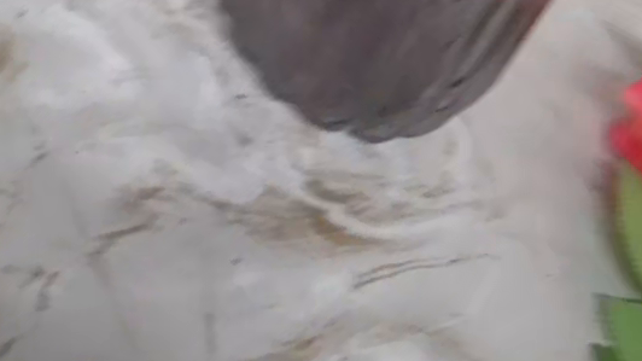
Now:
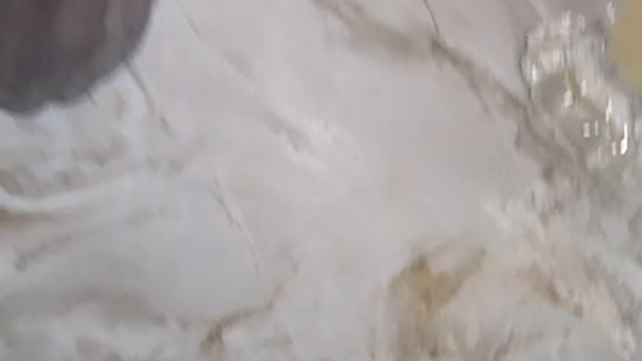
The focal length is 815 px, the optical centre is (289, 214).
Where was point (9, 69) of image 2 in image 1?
[373, 99]
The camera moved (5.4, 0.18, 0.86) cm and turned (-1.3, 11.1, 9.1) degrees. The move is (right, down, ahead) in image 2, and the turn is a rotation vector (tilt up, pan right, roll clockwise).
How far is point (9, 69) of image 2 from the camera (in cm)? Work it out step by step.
In image 1: (373, 99)
Lens distortion: small, but non-square pixels can throw off triangulation
Depth by eye ≈ 23.9 cm
